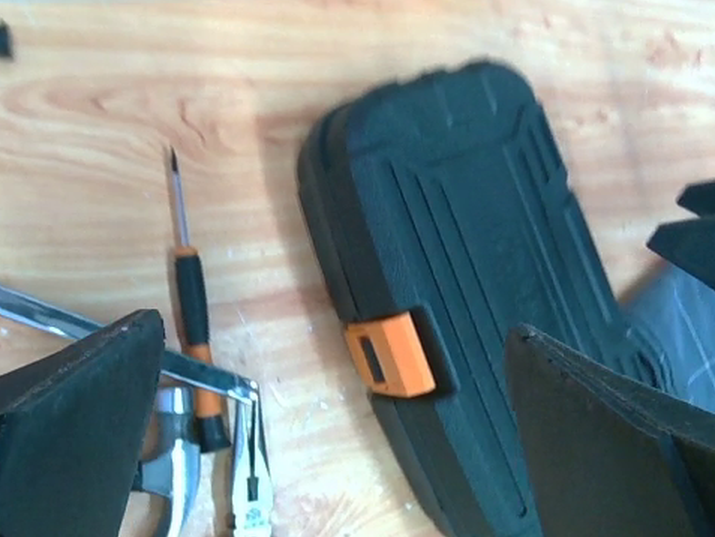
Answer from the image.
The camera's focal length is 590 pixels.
Which of these two is further from the camera: the spot at (447, 74), the spot at (393, 26)? Answer in a sentence.
The spot at (393, 26) is further.
Depth to the spot at (168, 143), please. No need to be exact. Tell me briefly.
Depth: 282 millimetres.
how far away is the spot at (125, 500) from the camera in this shot
No need to be exact. Answer in a sentence.
It's about 125 millimetres away.
Range to the spot at (354, 6)? No need to be exact. Tell me briefly.
353 millimetres.
Distance, the spot at (711, 336) to the spot at (393, 26)? No need to be exact. Tell me briefly.
326 millimetres or so.
